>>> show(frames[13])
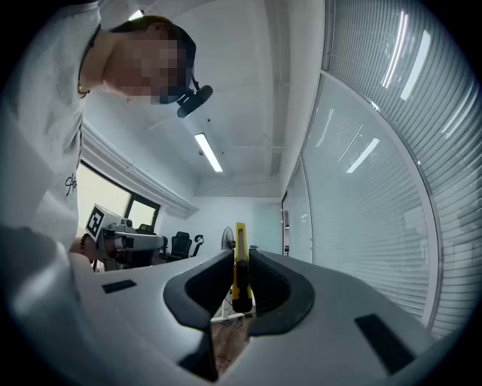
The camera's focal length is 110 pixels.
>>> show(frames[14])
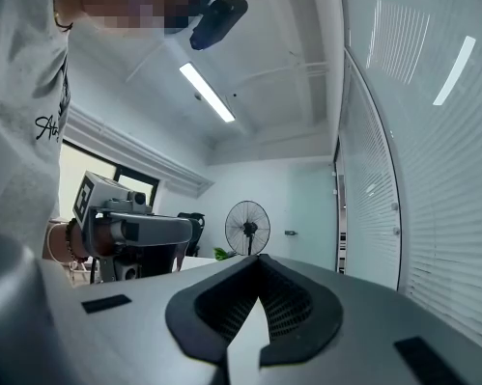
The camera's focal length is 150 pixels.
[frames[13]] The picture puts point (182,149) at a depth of 285 centimeters.
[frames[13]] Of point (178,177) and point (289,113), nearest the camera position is point (289,113).
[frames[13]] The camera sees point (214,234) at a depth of 321 centimeters.
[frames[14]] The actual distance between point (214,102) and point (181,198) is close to 218 centimeters.
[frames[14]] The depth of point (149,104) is 235 centimeters.
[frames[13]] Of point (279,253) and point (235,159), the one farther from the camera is point (235,159).
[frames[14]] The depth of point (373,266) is 58 centimeters.
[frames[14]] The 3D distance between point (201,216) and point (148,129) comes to 200 centimeters.
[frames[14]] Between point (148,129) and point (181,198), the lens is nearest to point (148,129).
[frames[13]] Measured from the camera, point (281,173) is 311 centimeters away.
